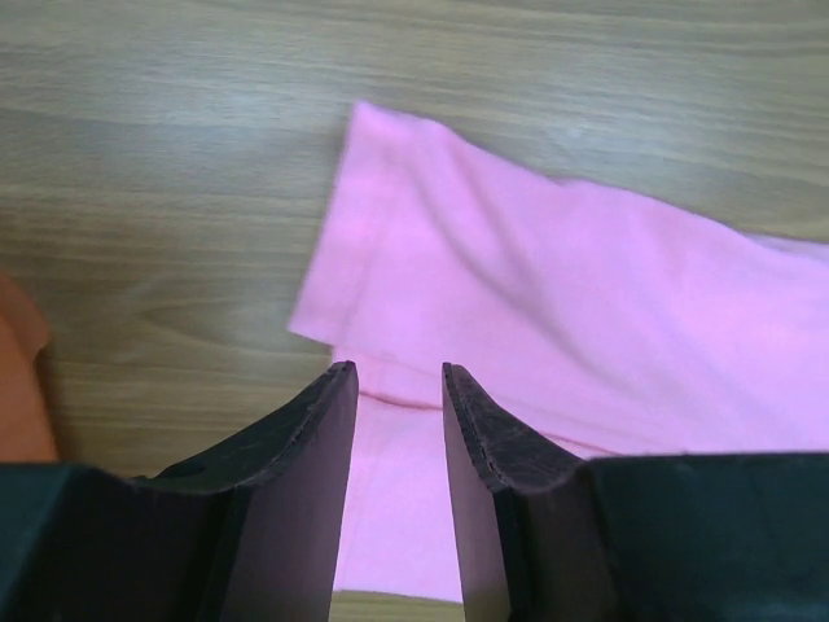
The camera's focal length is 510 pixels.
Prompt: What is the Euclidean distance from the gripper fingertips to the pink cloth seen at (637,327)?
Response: About 5.2 in straight-line.

